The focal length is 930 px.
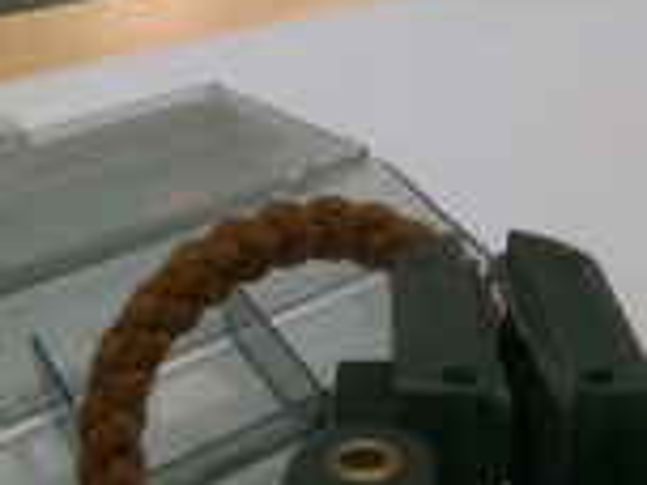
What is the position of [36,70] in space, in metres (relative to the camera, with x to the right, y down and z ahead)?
(-0.138, -0.083, 0.458)

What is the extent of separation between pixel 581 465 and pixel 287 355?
193 millimetres

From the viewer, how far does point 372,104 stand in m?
0.418

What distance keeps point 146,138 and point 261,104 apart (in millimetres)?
58

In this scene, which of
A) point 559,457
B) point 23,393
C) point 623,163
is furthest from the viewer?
point 623,163

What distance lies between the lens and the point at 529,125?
1.350 ft

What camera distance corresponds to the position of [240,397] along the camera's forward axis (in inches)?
11.06

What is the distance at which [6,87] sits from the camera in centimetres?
40.9

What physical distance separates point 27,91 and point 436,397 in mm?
366

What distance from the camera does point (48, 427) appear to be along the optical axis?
0.269 metres

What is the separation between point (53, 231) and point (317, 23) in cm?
20.0

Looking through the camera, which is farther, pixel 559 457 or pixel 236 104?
pixel 236 104

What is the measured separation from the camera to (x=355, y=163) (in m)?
0.306

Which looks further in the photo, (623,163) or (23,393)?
(623,163)

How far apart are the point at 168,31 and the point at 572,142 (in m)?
0.222

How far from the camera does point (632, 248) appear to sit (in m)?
0.349

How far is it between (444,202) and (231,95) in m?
0.103

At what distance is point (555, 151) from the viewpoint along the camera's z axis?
0.397 m

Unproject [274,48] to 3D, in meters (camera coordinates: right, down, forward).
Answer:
(-0.023, -0.093, 0.451)

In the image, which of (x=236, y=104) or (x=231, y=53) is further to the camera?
(x=231, y=53)

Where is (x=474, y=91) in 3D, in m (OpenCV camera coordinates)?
(0.072, -0.071, 0.432)

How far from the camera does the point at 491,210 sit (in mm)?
363

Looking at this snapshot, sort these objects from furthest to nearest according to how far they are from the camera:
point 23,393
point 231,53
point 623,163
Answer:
point 231,53
point 623,163
point 23,393
